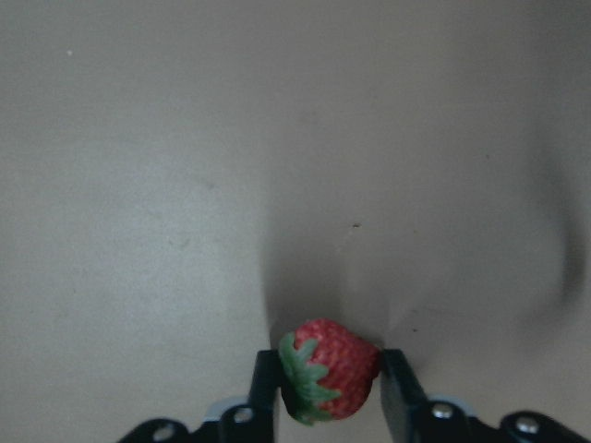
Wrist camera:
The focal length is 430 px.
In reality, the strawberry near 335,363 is 3.2 centimeters wide.
